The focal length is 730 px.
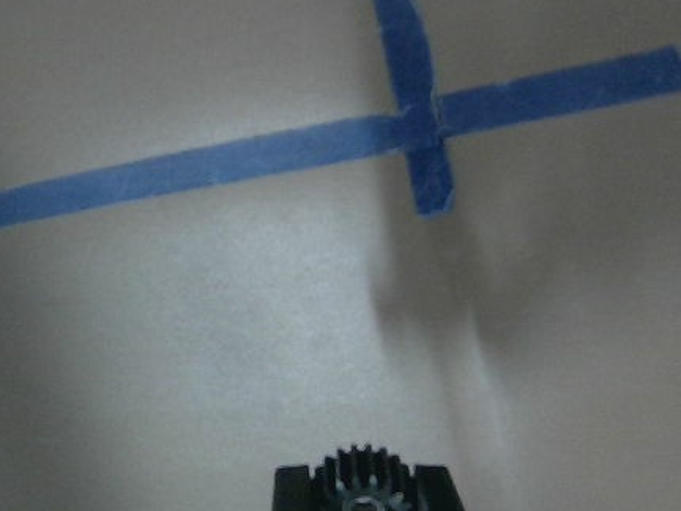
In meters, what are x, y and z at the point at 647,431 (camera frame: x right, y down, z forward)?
(0.077, 0.044, 0.188)

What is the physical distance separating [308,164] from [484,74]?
46mm

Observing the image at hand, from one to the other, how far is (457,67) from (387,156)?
0.085 ft

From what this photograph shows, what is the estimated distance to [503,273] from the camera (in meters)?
0.179

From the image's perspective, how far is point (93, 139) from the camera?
184mm

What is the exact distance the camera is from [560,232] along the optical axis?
0.173 meters

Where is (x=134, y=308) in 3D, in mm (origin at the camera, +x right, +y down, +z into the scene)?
(-57, 15, 200)

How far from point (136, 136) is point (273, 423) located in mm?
87

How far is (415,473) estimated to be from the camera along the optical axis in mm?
155

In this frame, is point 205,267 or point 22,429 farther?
point 22,429

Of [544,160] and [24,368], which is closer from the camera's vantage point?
[544,160]

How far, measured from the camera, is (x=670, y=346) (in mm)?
178

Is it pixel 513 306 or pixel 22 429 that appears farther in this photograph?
pixel 22 429

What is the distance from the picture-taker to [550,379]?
0.187m

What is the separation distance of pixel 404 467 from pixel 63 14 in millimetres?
133

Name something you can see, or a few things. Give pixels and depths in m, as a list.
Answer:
- bearing gear [363,510]: 0.157 m

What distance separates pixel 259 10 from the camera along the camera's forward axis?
0.543ft

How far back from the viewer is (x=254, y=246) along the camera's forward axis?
0.187 meters
